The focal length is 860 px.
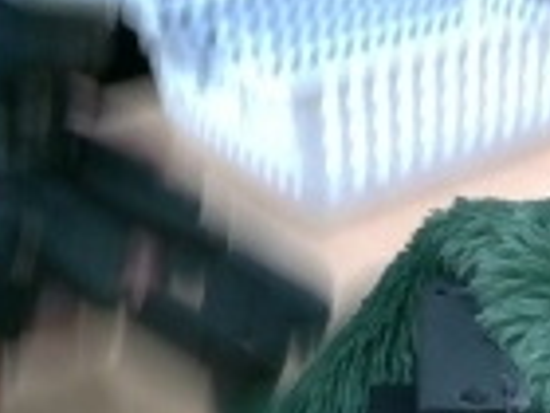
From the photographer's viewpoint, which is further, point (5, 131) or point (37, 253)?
point (5, 131)

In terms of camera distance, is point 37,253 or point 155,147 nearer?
point 37,253

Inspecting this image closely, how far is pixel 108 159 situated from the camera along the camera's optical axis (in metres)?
0.29

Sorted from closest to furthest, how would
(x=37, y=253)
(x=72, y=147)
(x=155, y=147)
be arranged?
(x=37, y=253)
(x=72, y=147)
(x=155, y=147)

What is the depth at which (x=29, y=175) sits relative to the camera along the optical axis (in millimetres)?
262

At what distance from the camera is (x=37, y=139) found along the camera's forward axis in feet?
0.90

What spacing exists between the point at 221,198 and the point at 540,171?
0.595 ft

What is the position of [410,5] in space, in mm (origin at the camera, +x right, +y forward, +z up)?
(106, 668, 154)

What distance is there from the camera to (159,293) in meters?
0.23

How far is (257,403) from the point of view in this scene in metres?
0.22

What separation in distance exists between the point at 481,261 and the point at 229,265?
0.16m

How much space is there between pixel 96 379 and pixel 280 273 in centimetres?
13.5

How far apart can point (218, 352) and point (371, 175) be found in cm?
24.9

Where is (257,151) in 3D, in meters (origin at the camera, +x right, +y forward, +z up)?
(-0.007, 0.494, 0.030)

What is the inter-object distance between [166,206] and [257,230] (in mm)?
185

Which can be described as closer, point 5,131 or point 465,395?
point 465,395

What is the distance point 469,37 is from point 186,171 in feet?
0.62

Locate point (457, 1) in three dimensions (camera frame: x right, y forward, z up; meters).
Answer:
(0.146, 0.684, 0.163)

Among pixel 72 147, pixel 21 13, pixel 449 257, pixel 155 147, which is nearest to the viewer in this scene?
pixel 449 257

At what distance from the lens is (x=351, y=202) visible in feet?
1.50

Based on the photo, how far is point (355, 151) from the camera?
0.45m

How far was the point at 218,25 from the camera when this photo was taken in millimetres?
604

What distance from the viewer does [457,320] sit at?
9.5 centimetres
